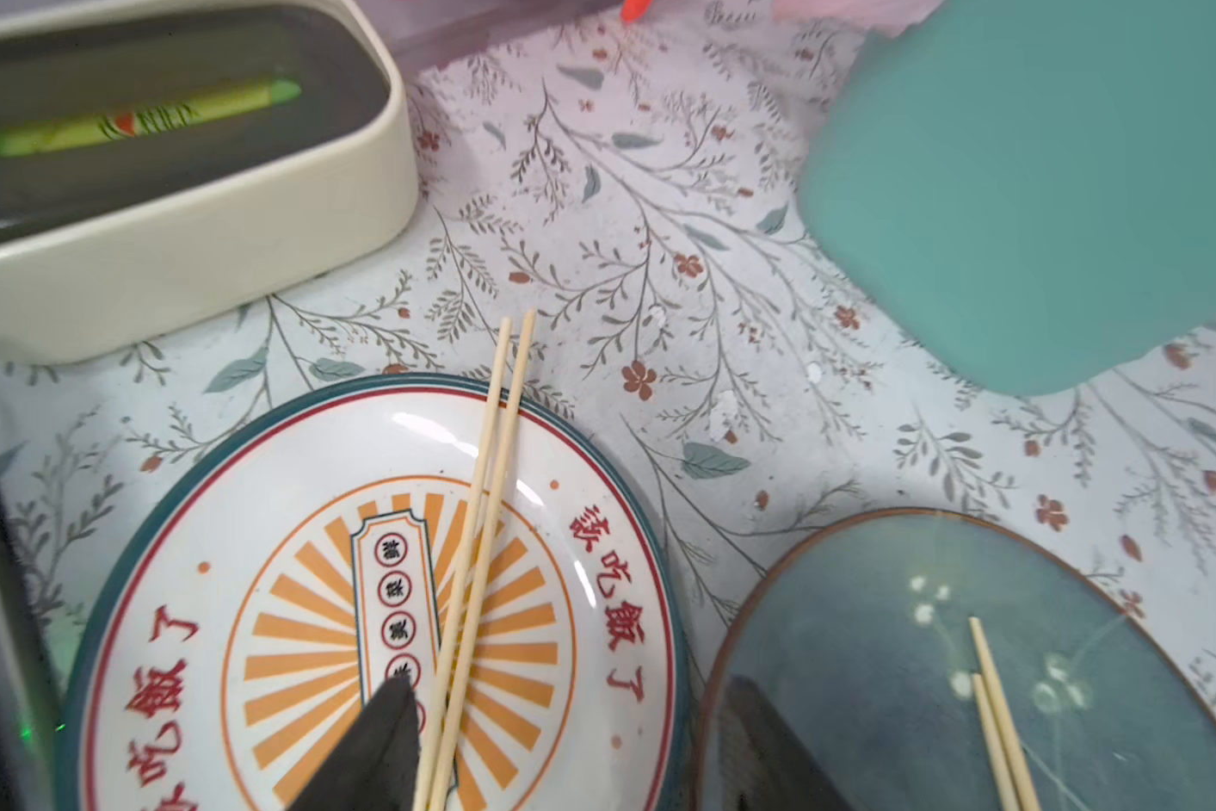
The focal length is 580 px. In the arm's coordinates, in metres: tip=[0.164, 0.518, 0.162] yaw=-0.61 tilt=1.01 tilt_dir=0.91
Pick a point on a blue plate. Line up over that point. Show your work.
Blue plate: pixel (847, 637)
Where the gripper would land: (537, 739)
Error right in the image ≈ 0.120 m
Error up in the image ≈ 0.034 m
Image right, in the arm's axes = (cos(yaw), sin(yaw)) = (cos(-0.61), sin(-0.61)) = (0.820, -0.573)
Image up, in the arm's axes = (-sin(yaw), cos(yaw)) = (0.573, 0.820)
Move = error right × image right + error up × image up = 0.120 × (0.820, -0.573) + 0.034 × (0.573, 0.820) = (0.118, -0.041) m
Goal = tip + move = (0.164, 0.518) + (0.118, -0.041) = (0.282, 0.477) m
Length of the move = √(0.118² + (-0.041)²) = 0.125 m
Lined up already (within 0.02 m)? 0.125 ≥ 0.02, so no
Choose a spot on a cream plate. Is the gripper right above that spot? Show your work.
Cream plate: pixel (274, 597)
Where the gripper would land: (537, 739)
Error right in the image ≈ -0.100 m
Error up in the image ≈ 0.041 m
Image right, in the arm's axes = (cos(yaw), sin(yaw)) = (cos(-0.61), sin(-0.61)) = (0.820, -0.573)
Image up, in the arm's axes = (-sin(yaw), cos(yaw)) = (0.573, 0.820)
Move = error right × image right + error up × image up = -0.100 × (0.820, -0.573) + 0.041 × (0.573, 0.820) = (-0.059, 0.091) m
Goal = tip + move = (0.164, 0.518) + (-0.059, 0.091) = (0.105, 0.609) m
Length of the move = √((-0.059)² + 0.091²) = 0.108 m
Lined up (within 0.02 m)? 0.108 ≥ 0.02, so no
